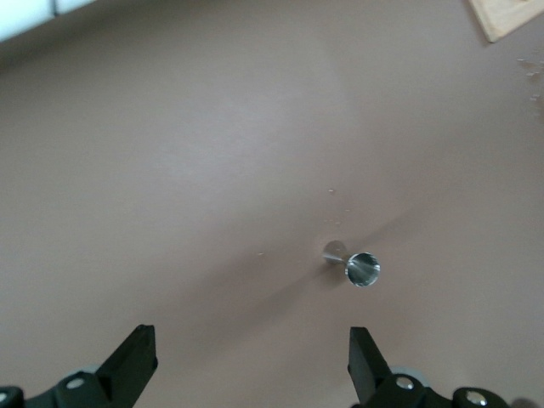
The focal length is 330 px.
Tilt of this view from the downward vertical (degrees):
10 degrees
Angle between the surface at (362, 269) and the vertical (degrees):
59 degrees
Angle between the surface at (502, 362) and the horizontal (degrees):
0 degrees
